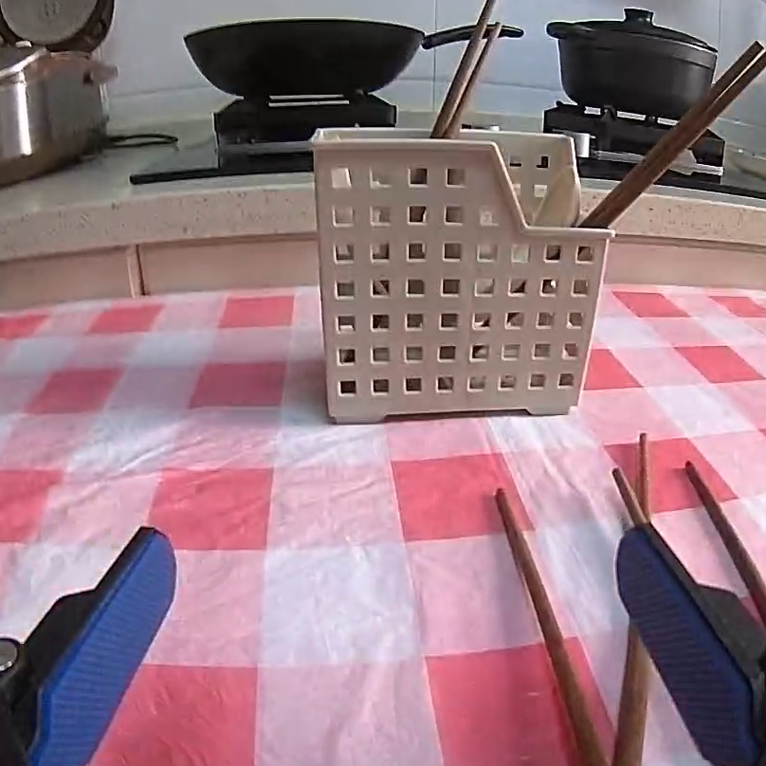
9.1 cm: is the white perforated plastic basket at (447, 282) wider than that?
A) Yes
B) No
A)
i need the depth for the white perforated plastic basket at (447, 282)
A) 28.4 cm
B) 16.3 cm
A)
